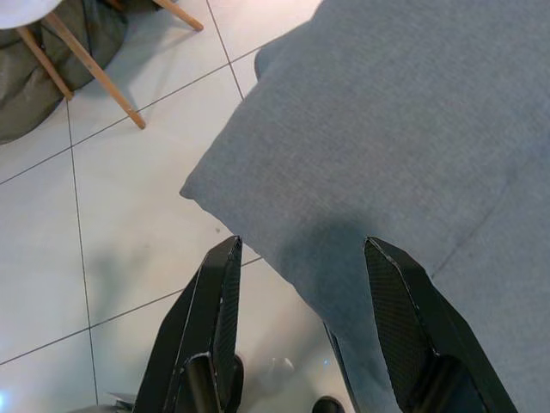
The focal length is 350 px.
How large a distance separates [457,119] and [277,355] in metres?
0.635

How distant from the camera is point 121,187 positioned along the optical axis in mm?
908

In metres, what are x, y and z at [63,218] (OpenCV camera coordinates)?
(-0.573, 0.043, 0.949)

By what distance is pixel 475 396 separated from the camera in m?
0.064

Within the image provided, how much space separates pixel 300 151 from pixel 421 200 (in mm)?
86

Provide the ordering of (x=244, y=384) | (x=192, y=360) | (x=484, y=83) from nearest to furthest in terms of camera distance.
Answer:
(x=192, y=360), (x=484, y=83), (x=244, y=384)

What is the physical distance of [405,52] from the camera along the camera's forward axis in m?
0.242

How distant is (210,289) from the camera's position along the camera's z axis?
8.2 centimetres

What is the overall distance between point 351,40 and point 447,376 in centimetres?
25.1

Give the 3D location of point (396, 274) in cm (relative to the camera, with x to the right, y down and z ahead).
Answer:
(3.2, 1.8, 8.8)

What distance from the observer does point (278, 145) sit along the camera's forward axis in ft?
0.831

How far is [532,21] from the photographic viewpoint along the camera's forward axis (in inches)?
9.27

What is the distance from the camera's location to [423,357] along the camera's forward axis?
2.83 inches

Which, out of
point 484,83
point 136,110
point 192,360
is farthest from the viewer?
point 136,110

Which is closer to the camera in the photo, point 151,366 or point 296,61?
point 151,366

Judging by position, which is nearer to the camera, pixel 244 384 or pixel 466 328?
pixel 466 328

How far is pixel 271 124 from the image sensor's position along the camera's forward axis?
264 mm

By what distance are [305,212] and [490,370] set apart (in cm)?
16.8

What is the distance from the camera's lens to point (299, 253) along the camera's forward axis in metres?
0.232

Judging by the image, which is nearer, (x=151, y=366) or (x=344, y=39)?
(x=151, y=366)

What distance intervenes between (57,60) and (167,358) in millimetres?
1250

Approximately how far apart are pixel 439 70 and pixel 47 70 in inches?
47.03

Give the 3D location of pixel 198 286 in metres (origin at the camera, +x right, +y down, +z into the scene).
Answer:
(-0.018, 0.021, 0.085)
